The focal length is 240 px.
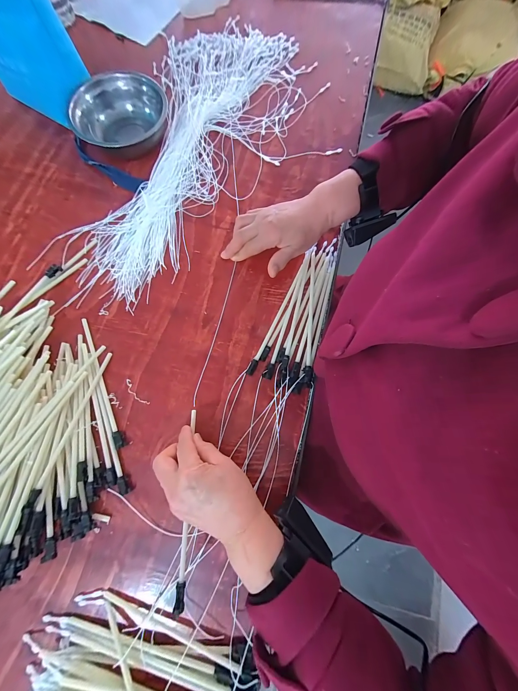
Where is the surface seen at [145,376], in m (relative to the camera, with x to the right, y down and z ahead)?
(-0.166, 0.046, 0.353)

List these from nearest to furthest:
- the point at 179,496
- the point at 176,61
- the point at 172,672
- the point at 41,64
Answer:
the point at 179,496 < the point at 172,672 < the point at 41,64 < the point at 176,61

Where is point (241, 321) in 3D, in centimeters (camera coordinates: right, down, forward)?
(-2.8, -3.7, 37.6)

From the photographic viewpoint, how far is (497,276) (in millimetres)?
140

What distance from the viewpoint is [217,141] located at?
44.7 cm

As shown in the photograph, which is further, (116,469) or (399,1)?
(399,1)

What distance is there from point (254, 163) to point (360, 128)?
0.225m

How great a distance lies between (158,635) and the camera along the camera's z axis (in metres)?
0.280

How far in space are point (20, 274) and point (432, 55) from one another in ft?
7.198

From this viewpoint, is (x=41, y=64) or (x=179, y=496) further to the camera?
(x=41, y=64)

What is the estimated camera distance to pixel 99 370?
0.347 meters

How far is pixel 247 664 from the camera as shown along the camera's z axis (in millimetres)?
267

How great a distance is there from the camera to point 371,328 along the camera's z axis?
198 millimetres

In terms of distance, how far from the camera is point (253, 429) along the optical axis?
0.339 m

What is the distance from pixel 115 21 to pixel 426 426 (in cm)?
102.1

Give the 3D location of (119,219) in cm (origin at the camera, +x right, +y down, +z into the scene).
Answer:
(-23.3, -20.9, 40.4)

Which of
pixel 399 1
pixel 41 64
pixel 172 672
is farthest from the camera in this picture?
pixel 399 1

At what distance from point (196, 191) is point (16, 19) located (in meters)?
0.294

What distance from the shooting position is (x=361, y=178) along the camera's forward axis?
31.4 centimetres

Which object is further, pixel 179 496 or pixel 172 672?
pixel 172 672

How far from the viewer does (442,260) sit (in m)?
0.164

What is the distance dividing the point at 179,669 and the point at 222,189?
649 mm

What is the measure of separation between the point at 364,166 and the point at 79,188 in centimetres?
47.1
